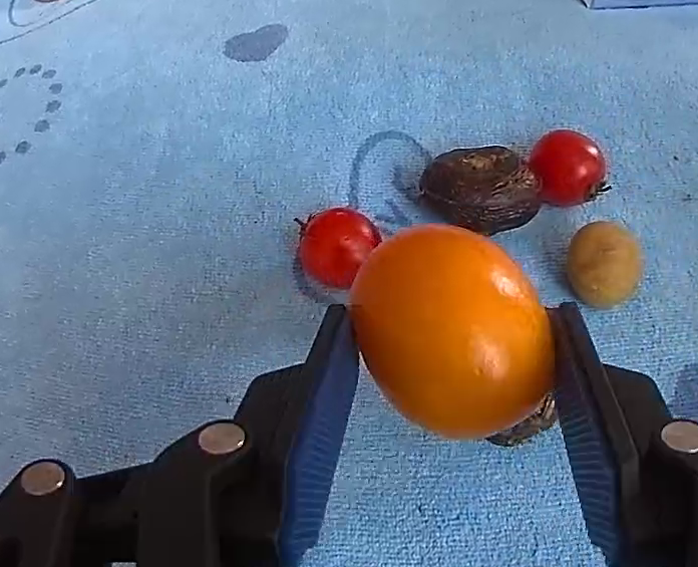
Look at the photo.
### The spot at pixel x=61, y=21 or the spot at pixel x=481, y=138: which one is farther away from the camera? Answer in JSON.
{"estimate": "spot at pixel x=61, y=21"}

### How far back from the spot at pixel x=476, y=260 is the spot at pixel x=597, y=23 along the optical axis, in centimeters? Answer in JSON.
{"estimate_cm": 16.9}

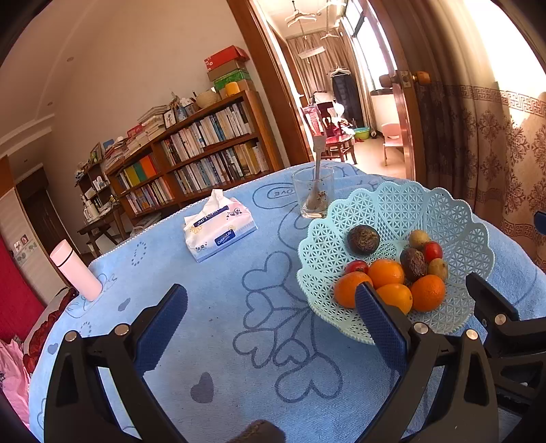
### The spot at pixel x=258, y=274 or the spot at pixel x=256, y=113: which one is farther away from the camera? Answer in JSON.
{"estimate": "spot at pixel x=256, y=113"}

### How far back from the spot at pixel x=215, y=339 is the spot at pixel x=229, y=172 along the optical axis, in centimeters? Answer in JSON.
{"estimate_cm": 115.4}

